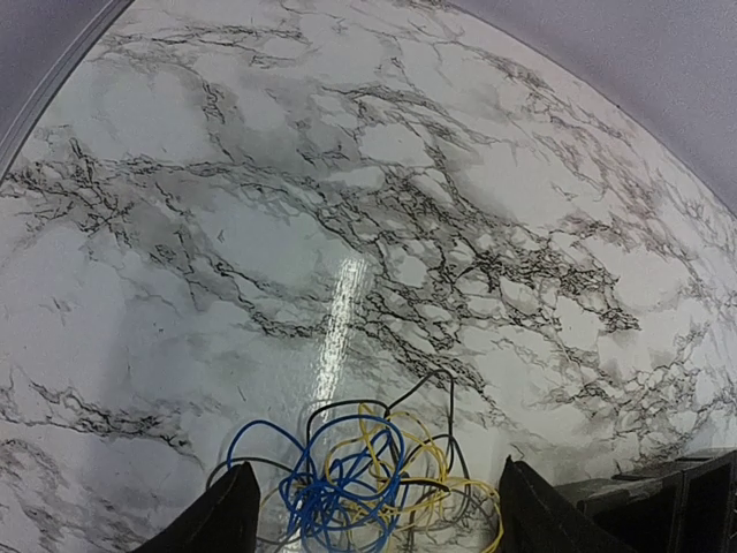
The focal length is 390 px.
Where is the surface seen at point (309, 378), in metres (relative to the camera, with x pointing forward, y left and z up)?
(0.214, 0.038, -0.053)

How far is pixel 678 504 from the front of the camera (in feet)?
0.619

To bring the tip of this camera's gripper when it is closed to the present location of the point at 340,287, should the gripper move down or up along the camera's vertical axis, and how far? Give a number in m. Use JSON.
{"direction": "up", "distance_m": 0.051}

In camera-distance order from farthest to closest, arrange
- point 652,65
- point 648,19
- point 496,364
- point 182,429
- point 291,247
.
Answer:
point 652,65 > point 648,19 > point 496,364 > point 291,247 > point 182,429

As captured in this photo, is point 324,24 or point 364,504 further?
point 324,24

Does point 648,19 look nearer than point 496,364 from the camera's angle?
No

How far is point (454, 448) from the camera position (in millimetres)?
230

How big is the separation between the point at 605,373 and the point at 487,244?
0.518ft

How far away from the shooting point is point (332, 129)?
10.34 inches

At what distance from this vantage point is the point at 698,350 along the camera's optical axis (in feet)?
1.184

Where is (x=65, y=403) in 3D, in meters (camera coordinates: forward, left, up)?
(0.162, 0.174, -0.067)

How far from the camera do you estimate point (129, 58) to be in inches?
8.82

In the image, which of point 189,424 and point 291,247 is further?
point 291,247

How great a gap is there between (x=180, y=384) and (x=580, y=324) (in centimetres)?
29.8

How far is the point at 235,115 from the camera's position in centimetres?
24.1

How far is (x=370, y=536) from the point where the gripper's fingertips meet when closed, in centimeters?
14.3

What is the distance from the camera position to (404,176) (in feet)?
0.890

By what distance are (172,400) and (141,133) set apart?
173 millimetres

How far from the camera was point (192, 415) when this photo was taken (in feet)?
0.614

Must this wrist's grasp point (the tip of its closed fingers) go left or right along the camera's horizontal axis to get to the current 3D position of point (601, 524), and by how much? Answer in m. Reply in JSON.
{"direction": "right", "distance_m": 0.126}

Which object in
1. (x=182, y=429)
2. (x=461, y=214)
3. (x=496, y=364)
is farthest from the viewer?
(x=461, y=214)

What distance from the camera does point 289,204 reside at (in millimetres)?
237

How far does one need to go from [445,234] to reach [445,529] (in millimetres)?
200

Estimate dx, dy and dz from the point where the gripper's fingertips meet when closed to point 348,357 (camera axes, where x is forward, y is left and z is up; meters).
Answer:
(0.132, 0.017, 0.010)

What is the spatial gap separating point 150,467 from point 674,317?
50.1cm

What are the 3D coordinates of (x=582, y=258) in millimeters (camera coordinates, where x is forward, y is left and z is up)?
(314, -184, 23)

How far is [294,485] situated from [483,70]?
1.279ft
